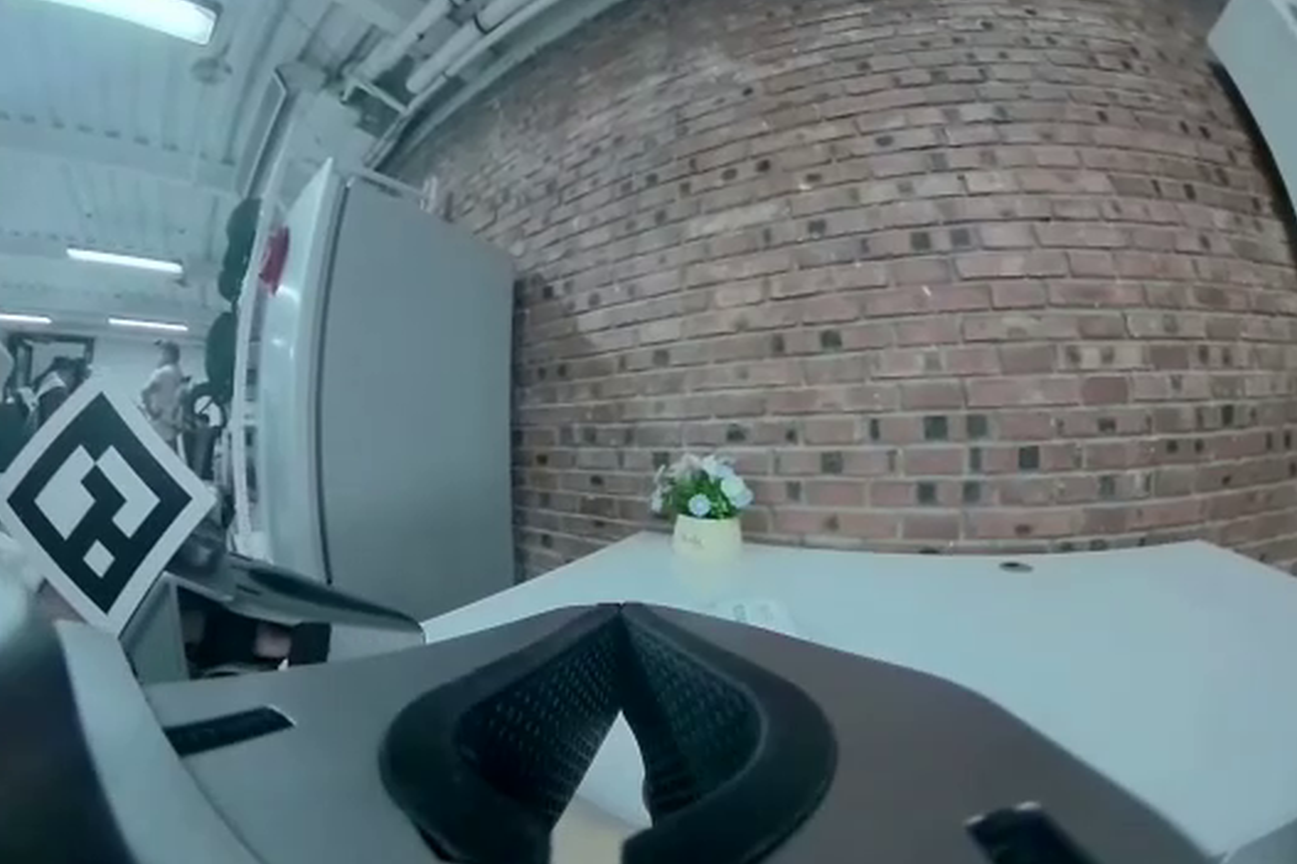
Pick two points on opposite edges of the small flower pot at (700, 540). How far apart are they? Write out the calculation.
Physical size ≈ 12.2 cm
Edge pixels: (673, 539), (742, 539)
Apparent size = 742 - 673 = 69 px
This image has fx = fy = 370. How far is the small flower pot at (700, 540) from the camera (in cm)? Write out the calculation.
Depth = focal length × physical size / apparent size = 370 × 12.2 / 69 = 65.4 cm
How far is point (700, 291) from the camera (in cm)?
77.3
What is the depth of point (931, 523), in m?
0.55
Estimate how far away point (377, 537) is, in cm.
63.0
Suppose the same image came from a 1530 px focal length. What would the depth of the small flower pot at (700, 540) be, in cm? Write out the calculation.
Depth = focal length × physical size / apparent size = 1530 × 12.2 / 69 = 270.5 cm
